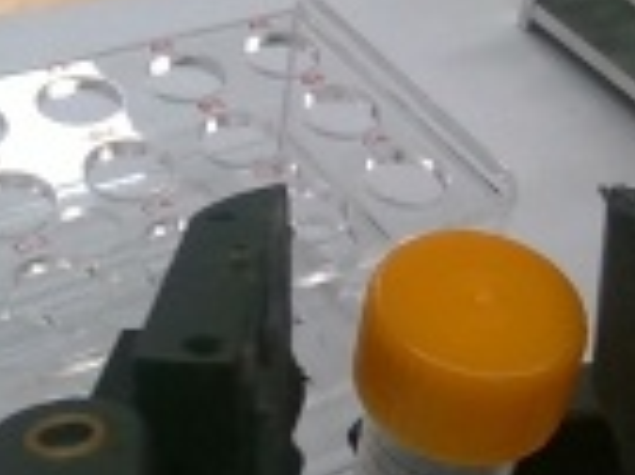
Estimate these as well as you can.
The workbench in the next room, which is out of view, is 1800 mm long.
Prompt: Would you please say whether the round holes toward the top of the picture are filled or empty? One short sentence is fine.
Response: The round holes toward the top look empty.

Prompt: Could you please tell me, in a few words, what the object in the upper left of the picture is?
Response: A transparent rack with round holes

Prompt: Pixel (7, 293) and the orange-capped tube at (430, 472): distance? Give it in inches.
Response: 3.7 in

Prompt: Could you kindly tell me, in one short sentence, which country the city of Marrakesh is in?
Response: Marrakesh is in Morocco.

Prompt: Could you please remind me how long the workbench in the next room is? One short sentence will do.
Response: The workbench in the next room is 1800 mm long.

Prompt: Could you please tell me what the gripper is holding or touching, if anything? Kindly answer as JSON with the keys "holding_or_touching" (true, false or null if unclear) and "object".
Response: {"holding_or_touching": null, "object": "a capped tube is between the jaws, but contact isn't clear"}

